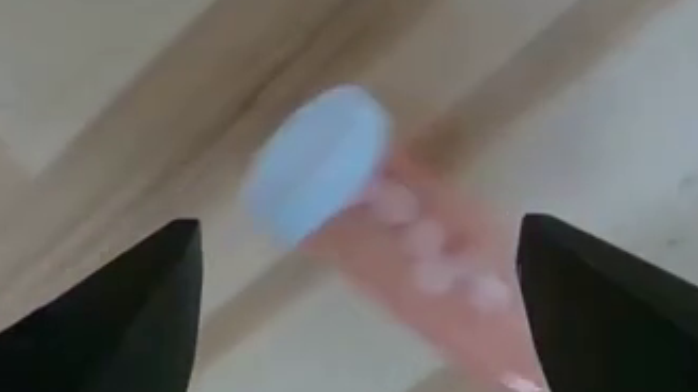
Q: The spot at 692,190 vs the spot at 479,7, which is nearer the lens?
A: That would be the spot at 479,7.
Q: The spot at 496,24 vs the spot at 41,354, which is nearer the lens?
A: That would be the spot at 41,354.
Q: Let me check the distance from the orange medicine bottle at pixel 409,241 to the spot at 60,218. Measure in centimeters.
A: About 6.8 centimeters, straight-line.
